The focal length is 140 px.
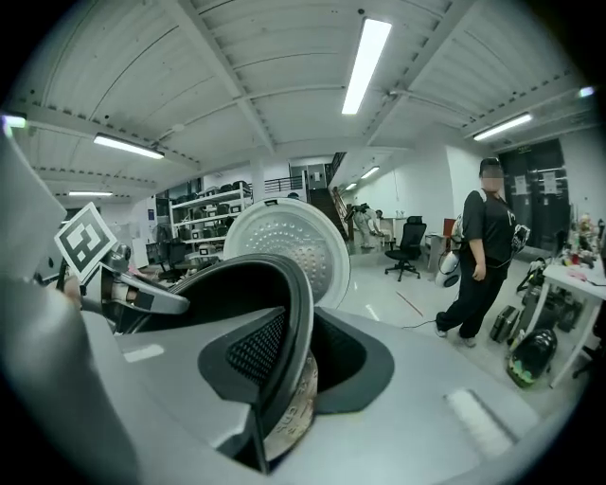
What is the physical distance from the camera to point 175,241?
262.7 cm

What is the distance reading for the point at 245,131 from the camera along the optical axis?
2097 millimetres

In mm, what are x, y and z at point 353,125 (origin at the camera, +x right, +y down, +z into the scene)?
(978, -2102, 2163)

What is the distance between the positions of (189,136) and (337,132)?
9.058ft

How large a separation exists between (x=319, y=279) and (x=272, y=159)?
316.0 cm

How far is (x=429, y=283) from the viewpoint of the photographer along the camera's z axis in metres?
1.794

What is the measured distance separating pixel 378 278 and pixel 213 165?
4.278m

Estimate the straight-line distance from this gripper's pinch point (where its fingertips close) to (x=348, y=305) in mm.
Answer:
1973

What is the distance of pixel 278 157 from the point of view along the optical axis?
2788mm

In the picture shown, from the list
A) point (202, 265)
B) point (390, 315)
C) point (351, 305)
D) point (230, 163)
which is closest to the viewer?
point (390, 315)

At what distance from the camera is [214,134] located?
1.963 m

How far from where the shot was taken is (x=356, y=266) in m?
3.017

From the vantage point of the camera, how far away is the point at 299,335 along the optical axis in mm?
85

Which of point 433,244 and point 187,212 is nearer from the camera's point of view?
point 433,244

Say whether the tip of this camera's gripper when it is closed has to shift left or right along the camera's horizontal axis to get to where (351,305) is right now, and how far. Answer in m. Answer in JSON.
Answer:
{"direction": "right", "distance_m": 0.689}

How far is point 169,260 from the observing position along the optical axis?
2.429 metres

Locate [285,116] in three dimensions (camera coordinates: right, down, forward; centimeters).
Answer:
(-24.7, -195.6, 188.7)

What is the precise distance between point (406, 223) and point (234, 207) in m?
3.437

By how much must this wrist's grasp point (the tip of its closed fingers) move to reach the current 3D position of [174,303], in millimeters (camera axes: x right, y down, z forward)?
(-157, 32, 35)

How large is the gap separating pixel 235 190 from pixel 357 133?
2.681 meters

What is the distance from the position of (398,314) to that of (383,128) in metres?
2.884

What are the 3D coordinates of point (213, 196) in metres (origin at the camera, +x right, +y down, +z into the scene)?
(-1.738, -0.840, 2.538)

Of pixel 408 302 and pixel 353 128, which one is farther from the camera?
pixel 353 128

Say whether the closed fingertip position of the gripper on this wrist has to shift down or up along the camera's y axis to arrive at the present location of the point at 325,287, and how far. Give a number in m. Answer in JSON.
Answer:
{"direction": "down", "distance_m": 0.038}

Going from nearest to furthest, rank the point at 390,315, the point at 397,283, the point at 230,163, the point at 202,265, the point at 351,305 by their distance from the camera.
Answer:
the point at 390,315 → the point at 351,305 → the point at 397,283 → the point at 202,265 → the point at 230,163

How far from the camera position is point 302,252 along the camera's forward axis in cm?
26.6

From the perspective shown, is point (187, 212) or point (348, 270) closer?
point (348, 270)
